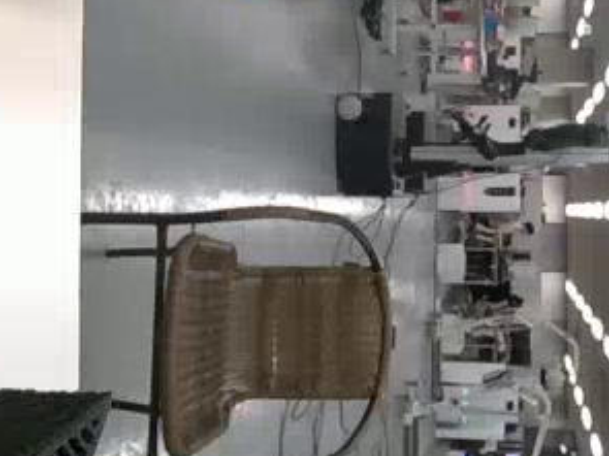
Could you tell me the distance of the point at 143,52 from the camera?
2.336m

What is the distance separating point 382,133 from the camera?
455.0 centimetres

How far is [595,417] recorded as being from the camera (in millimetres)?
9452

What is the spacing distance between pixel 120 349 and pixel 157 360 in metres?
0.675

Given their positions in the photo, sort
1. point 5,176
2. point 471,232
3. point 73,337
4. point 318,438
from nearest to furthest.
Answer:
point 5,176
point 73,337
point 318,438
point 471,232

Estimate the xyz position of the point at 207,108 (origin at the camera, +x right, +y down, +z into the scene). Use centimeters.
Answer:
(-32.3, -41.1, 280.4)

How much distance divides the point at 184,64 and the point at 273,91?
93.4 centimetres

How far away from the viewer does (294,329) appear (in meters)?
1.947

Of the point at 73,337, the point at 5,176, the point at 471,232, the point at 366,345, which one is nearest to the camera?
the point at 5,176

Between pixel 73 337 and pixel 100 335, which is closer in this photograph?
pixel 73 337

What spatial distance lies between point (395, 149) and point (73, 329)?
13.714 feet

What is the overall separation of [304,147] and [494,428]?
5637mm

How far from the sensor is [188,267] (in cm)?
162.9

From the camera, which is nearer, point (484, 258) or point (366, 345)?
point (366, 345)

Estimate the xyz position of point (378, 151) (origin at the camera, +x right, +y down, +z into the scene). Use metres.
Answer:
(0.427, -0.435, 4.575)

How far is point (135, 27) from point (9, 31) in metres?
1.776

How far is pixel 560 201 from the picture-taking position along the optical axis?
9.533 metres

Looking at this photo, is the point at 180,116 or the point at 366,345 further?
the point at 180,116

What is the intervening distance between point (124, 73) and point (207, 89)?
0.596 meters

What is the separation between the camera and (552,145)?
450.8 centimetres

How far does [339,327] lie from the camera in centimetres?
195.9

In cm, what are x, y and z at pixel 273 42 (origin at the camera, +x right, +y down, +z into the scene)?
(-12.7, -80.3, 349.9)

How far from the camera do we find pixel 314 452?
442.8cm
